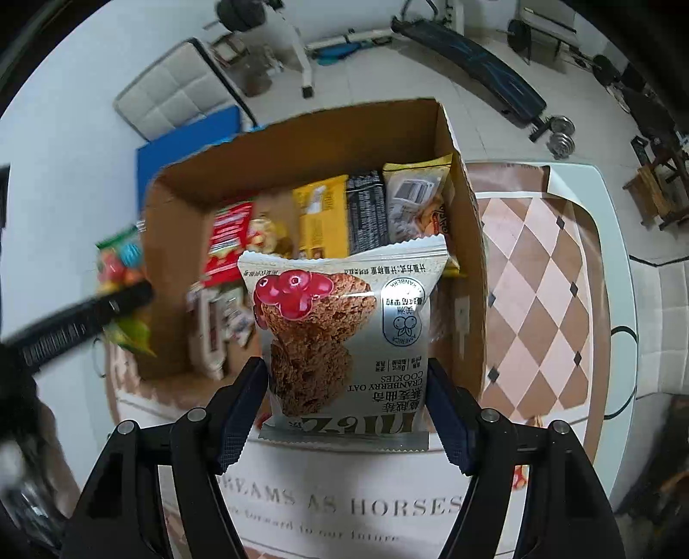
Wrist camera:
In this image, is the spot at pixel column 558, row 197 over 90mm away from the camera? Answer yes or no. yes
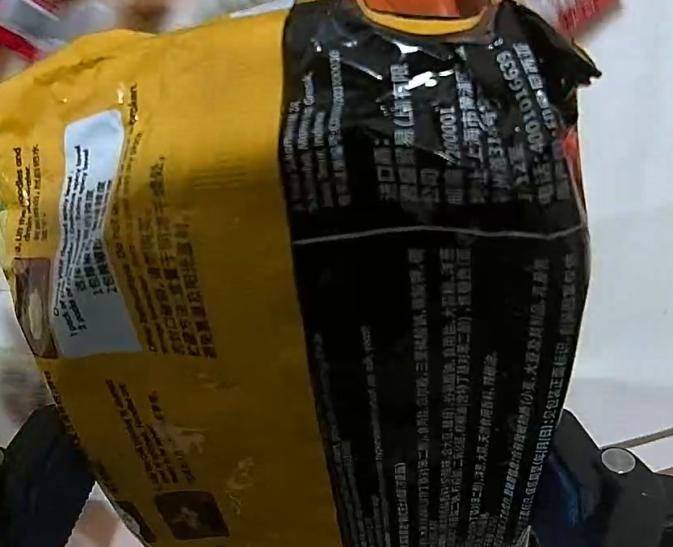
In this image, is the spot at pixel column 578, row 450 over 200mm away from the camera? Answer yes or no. no
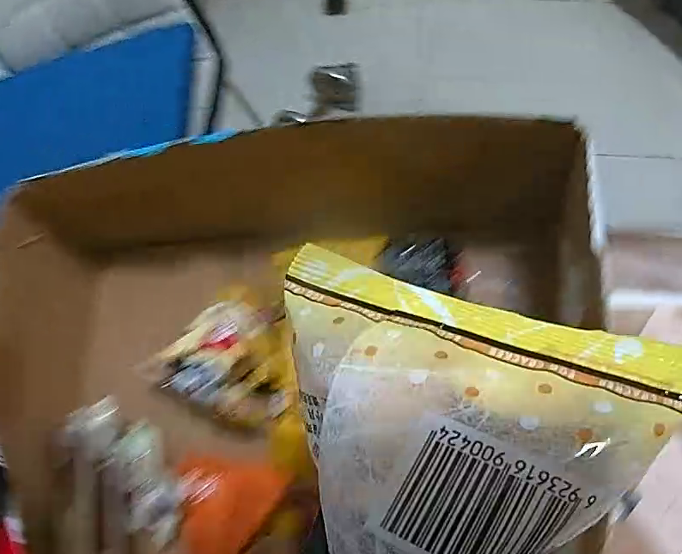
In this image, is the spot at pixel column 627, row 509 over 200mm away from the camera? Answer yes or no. yes
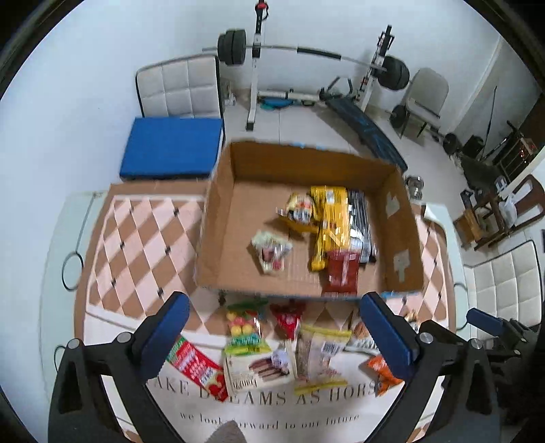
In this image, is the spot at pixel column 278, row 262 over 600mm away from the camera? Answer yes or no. no
